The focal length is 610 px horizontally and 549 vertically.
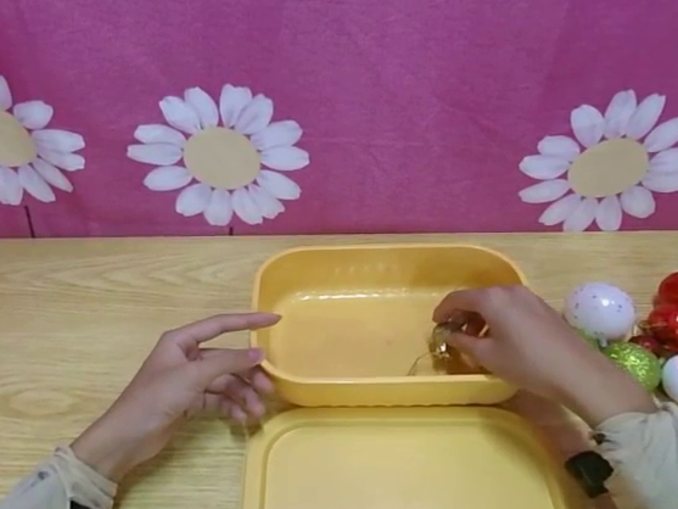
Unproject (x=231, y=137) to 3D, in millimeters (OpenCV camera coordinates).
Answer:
(-109, -132, 602)

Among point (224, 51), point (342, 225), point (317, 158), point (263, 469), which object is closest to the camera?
point (263, 469)

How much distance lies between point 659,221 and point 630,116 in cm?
16.1

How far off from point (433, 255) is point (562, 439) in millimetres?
211

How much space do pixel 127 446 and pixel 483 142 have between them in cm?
43.9

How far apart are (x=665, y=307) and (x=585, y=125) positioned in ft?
0.656

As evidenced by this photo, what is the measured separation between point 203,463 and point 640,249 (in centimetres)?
51.1

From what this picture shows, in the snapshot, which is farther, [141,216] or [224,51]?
[141,216]

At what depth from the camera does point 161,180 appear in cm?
63.8

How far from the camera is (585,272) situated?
2.179ft

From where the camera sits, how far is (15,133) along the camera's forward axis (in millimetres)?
578

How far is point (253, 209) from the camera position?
666 millimetres

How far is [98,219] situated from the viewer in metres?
0.671

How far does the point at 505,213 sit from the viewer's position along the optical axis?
0.687 m

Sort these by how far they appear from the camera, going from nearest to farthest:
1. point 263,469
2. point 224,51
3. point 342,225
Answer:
point 263,469
point 224,51
point 342,225

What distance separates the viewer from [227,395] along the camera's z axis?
0.513 metres

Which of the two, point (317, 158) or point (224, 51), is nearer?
point (224, 51)

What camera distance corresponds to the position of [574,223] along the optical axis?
69.8 cm

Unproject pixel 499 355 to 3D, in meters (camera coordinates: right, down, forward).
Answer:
(0.116, 0.081, 0.467)

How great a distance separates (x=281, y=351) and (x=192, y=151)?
0.790ft

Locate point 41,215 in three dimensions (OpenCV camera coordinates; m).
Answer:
(-0.334, -0.048, 0.659)

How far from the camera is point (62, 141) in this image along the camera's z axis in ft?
1.877
